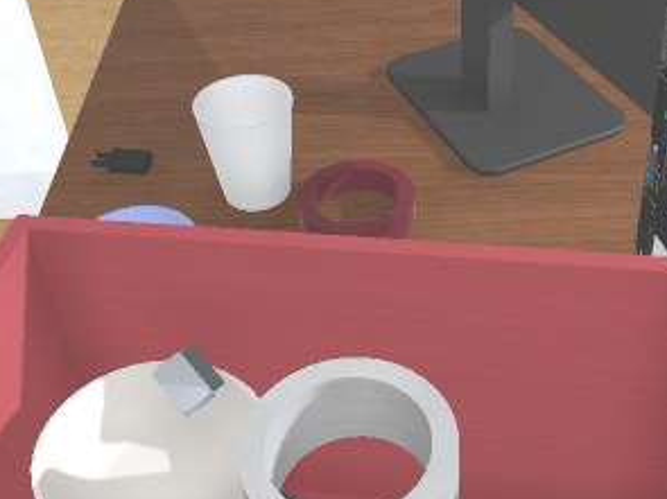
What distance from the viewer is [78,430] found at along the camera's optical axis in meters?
0.557

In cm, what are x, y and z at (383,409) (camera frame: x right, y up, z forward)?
(2.5, -7.9, 51.0)

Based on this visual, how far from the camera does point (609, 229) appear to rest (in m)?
0.854

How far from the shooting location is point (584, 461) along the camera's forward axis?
613 millimetres

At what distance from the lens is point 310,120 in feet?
3.315

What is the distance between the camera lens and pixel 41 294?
0.591m

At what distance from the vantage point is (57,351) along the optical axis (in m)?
0.615

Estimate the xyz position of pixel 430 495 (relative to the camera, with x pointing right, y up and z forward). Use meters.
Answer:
(0.043, -0.106, 0.447)

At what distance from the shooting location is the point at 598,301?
523 mm

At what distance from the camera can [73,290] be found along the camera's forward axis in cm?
59.7

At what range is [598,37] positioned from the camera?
31.48 inches

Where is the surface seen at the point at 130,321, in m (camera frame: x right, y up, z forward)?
(-0.115, -0.041, 0.606)
